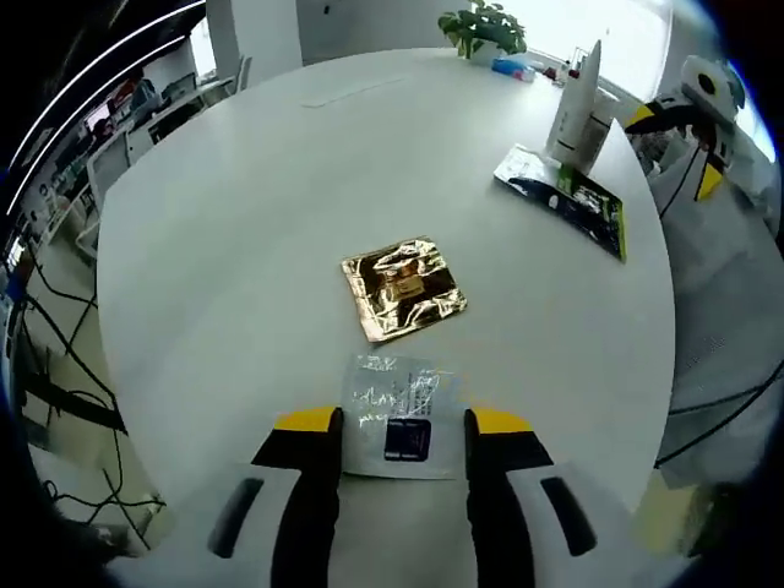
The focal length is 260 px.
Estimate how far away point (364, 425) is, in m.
0.118
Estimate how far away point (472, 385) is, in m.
0.130
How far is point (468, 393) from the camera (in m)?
0.128
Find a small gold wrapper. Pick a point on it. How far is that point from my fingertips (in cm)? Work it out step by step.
Where the fingertips would meet: at (391, 393), depth ≈ 12.4 cm
Small gold wrapper: at (404, 288), depth ≈ 15.9 cm
Forward = object depth - fingertip depth = 15.9 - 12.4 = 3.5 cm
Right of the fingertips ≈ 0.7 cm
Down from the fingertips ≈ -5.4 cm
Straight-line distance = sqrt(forward^2 + right^2 + down^2) = sqrt(3.5^2 + 0.7^2 + (-5.4)^2) = 6.5 cm
